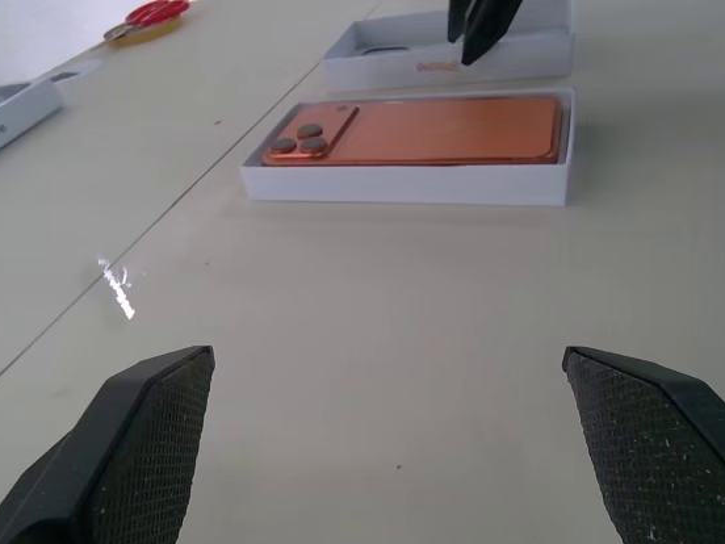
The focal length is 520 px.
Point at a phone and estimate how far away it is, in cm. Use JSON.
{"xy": [502, 130], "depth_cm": 26.7}
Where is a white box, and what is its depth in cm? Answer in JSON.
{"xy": [499, 184], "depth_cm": 24.7}
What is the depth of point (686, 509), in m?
0.07
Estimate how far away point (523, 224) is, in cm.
23.8
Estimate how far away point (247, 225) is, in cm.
29.0
